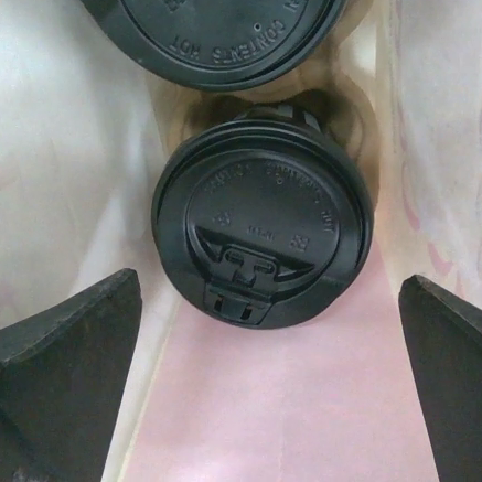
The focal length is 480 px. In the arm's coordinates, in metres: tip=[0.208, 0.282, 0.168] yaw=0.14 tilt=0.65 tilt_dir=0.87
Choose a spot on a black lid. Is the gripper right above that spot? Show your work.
Black lid: at (263, 205)
Where the gripper would land: (207, 219)
Offset right in the image ≈ 0.020 m
Offset up in the image ≈ 0.005 m
Image right, in the arm's axes = (cos(yaw), sin(yaw)) = (cos(0.14), sin(0.14)) = (0.990, 0.140)
Image up, in the arm's axes = (-sin(yaw), cos(yaw)) = (-0.140, 0.990)
Move = offset right × image right + offset up × image up = 0.020 × (0.990, 0.140) + 0.005 × (-0.140, 0.990) = (0.019, 0.008) m
Goal = tip + move = (0.208, 0.282) + (0.019, 0.008) = (0.227, 0.290) m
Length of the move = √(0.019² + 0.008²) = 0.021 m
Lined up (within 0.02 m)? 0.021 ≥ 0.02, so no
